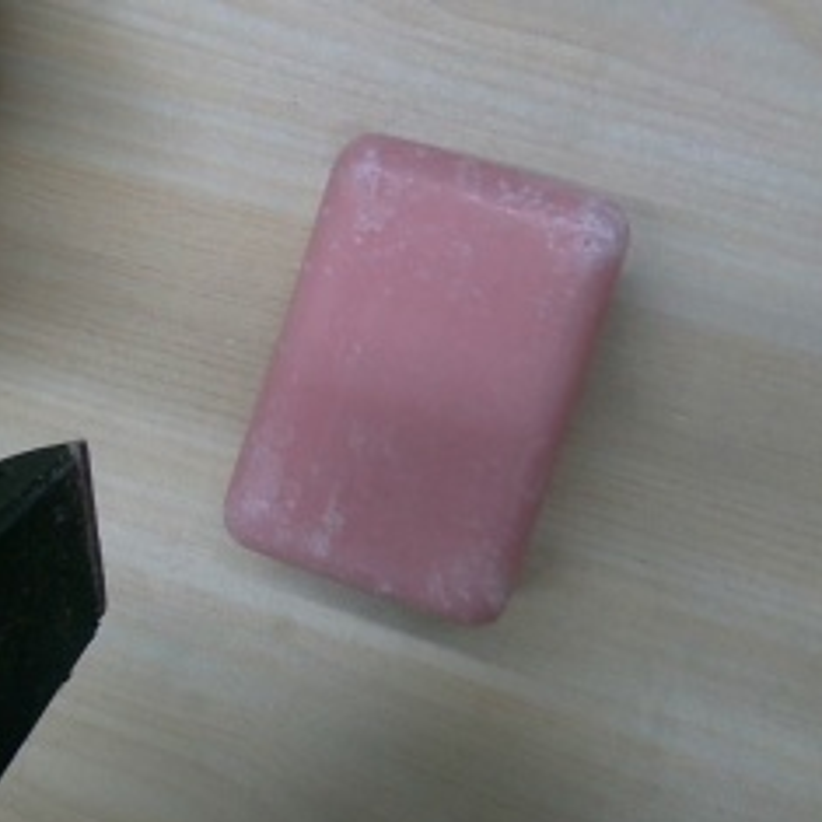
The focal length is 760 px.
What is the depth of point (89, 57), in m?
0.17
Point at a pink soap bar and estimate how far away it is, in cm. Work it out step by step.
Pixel: (466, 253)
Opposite edges: (354, 586), (495, 165)
Span in the image = √((495 - 354)² + (586 - 165)²) = 444 px
Physical span ≈ 7.5 cm
Distance = focal length · physical span / span in the image = 760 · 7.5 / 444 = 12.8 cm
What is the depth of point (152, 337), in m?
0.17
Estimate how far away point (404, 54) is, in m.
0.16
